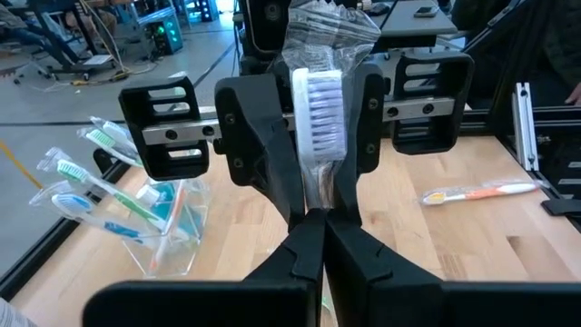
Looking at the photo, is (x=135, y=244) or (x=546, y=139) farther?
(x=546, y=139)

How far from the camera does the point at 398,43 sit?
1.001 meters

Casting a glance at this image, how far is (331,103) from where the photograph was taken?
0.108m

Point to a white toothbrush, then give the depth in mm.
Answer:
(316, 118), 107 mm

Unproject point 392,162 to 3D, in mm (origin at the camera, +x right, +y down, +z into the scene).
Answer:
(179, -8, 527)

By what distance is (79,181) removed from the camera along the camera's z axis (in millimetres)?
293

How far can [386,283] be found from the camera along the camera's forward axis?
5.7cm

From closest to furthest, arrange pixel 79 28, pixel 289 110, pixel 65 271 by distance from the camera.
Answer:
1. pixel 289 110
2. pixel 65 271
3. pixel 79 28

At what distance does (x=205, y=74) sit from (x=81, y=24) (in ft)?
6.132

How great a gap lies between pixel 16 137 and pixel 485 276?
142.87 inches

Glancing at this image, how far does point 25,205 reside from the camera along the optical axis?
191.2cm

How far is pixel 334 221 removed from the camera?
0.303ft

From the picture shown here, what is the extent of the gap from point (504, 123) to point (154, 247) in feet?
2.047

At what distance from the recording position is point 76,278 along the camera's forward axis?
1.264 feet

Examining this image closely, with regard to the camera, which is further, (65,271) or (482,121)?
(482,121)

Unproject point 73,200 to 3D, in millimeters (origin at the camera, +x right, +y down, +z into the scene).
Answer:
(-200, 31, 265)

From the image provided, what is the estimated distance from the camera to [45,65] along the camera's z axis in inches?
154.14

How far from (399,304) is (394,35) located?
109.8 centimetres
